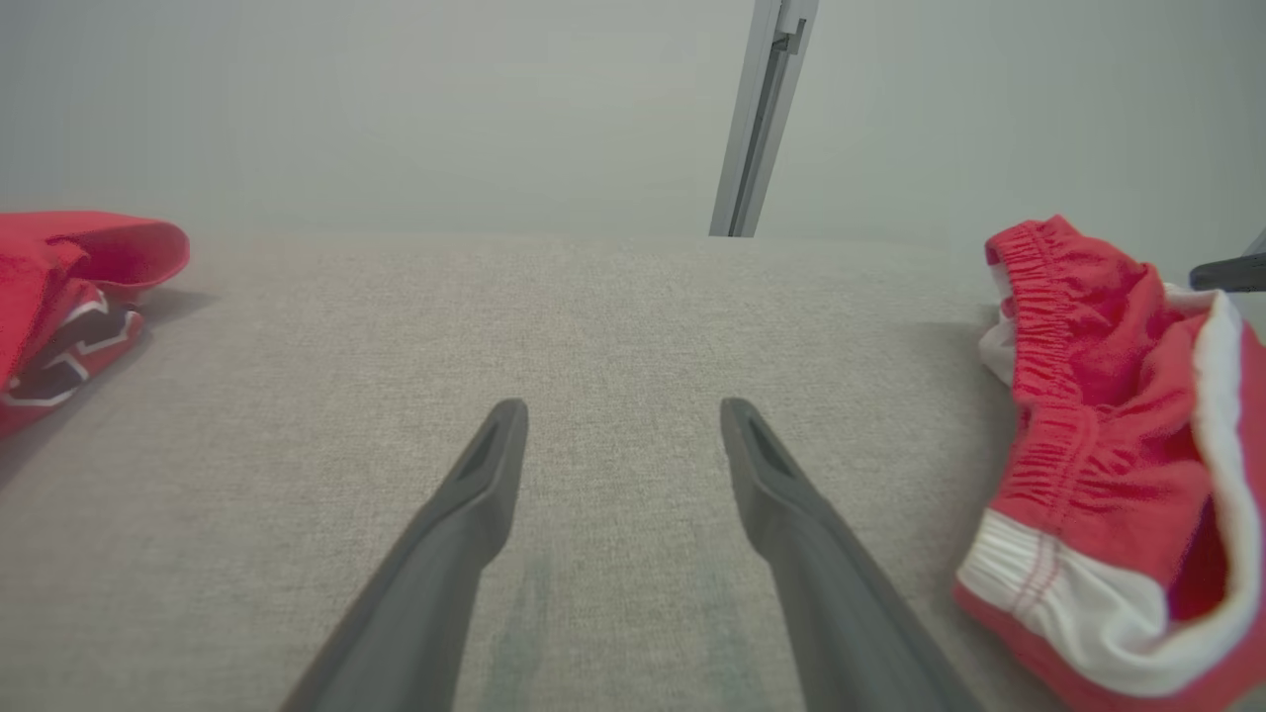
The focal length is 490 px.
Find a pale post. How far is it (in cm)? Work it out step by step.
Location: (762, 119)
Endpoints: (734, 109), (785, 123)
Size in the image = √((785 − 734)² + (123 − 109)²) = 53 px
True size ≈ 6.8 cm
Depth = focal length × true size ÷ size in the image = 490 × 6.8 ÷ 53 = 62.9 cm
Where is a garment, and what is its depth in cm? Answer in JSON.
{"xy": [1098, 456], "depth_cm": 11.6}
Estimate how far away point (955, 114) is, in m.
0.615
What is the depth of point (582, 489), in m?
0.155
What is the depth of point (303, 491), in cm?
14.6
